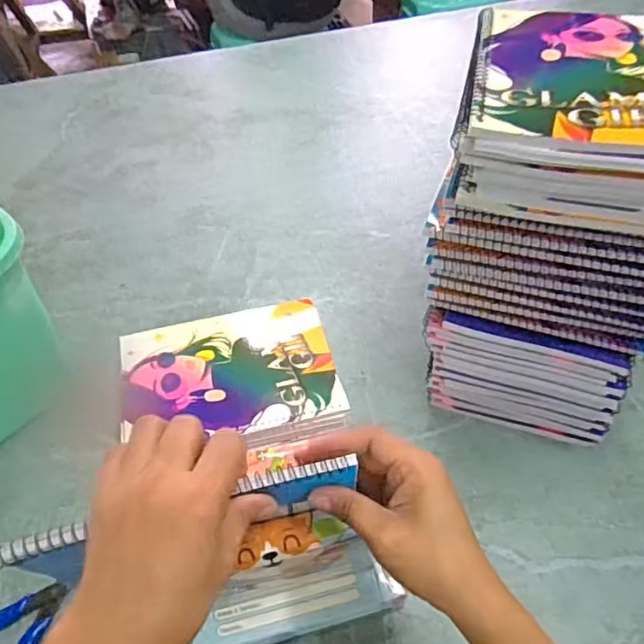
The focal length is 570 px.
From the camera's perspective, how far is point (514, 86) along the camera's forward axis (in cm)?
37.6

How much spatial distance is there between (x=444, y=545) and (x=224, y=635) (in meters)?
0.206

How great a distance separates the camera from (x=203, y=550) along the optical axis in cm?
26.0

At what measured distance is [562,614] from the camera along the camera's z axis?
0.427m

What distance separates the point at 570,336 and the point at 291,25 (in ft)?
5.350

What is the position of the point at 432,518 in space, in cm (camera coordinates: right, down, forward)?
(6.0, 10.7, 30.3)

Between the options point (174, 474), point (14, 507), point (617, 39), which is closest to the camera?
point (174, 474)

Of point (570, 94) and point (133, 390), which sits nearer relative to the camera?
point (570, 94)

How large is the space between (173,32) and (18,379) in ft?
7.775

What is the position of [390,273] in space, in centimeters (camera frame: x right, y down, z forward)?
(8.1, -5.5, 67.7)

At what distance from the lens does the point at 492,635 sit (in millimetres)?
292

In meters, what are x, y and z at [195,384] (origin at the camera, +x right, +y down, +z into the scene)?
(-0.119, 0.060, 0.529)

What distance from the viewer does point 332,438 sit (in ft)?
1.124

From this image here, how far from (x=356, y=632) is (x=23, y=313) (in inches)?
15.02

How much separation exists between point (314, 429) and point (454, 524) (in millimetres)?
207

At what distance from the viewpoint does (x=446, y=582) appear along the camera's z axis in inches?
11.64

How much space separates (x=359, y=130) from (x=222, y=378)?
540 mm

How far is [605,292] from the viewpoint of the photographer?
41.6 centimetres

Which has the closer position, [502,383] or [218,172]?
[502,383]

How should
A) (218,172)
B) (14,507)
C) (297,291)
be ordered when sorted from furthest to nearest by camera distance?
(218,172) > (297,291) > (14,507)

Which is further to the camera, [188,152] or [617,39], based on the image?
[188,152]

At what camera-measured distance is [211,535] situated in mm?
264

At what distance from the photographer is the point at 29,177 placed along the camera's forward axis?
875 mm
